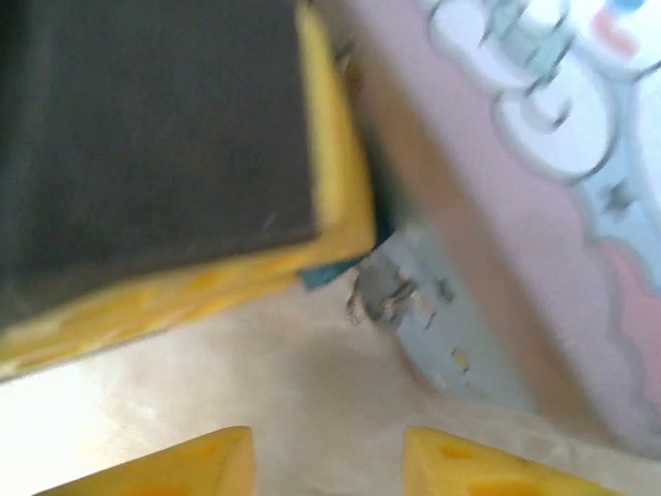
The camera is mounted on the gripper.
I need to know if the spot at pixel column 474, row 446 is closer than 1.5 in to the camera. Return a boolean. False
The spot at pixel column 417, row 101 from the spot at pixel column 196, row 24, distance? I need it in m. Approx. 0.034 m
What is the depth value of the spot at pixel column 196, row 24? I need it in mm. Approx. 54 mm
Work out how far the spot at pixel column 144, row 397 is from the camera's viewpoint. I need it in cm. Approx. 12.6 cm
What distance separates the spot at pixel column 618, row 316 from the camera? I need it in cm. Approx. 6.9 cm
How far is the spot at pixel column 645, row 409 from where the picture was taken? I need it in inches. Approx. 2.7 in
